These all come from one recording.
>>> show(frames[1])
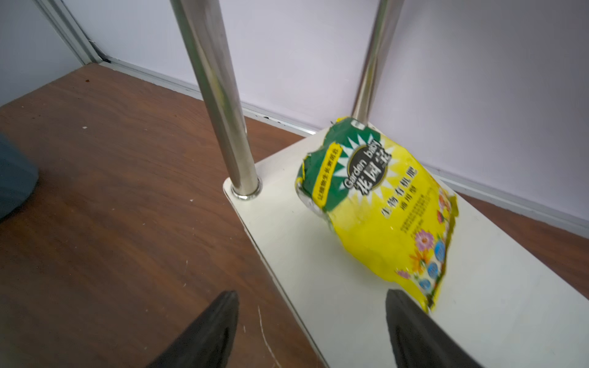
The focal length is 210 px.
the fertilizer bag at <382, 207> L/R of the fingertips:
right
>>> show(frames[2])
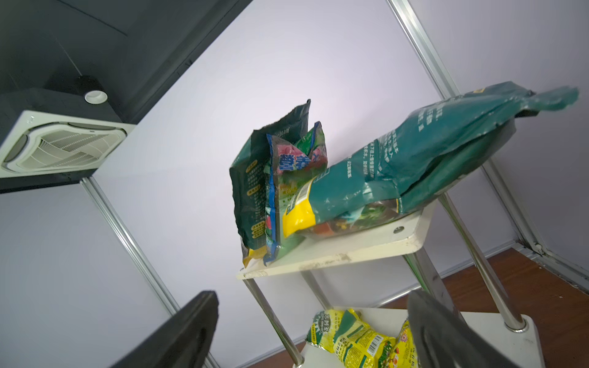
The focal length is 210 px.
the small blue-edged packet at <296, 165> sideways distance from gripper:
0.3 inches left
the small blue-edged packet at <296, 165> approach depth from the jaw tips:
10.6 inches
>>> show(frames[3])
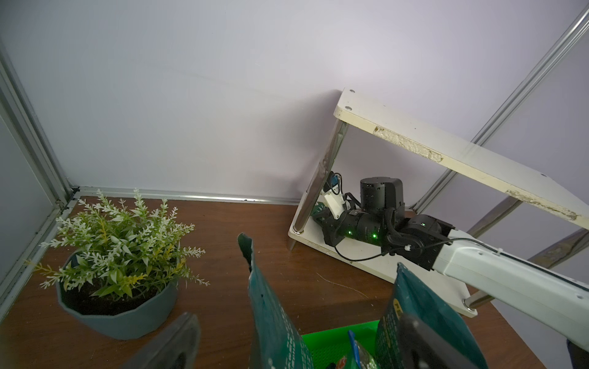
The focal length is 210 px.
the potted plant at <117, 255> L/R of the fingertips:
left
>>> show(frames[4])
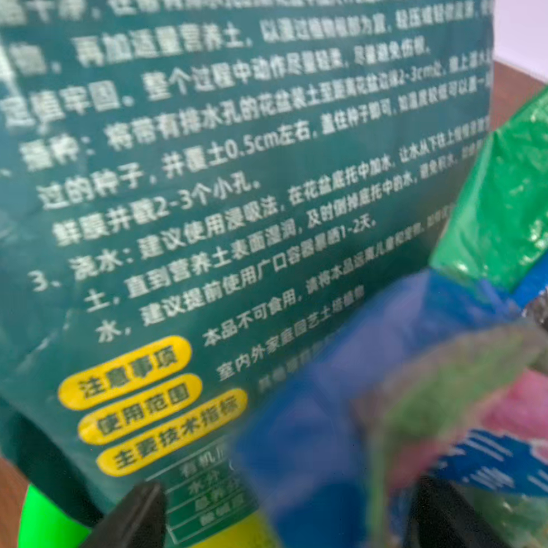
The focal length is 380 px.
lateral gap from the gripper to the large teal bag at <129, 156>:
1.3 inches left
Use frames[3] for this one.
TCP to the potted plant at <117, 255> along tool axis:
4.7 inches
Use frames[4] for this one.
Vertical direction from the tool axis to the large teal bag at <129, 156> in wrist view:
up
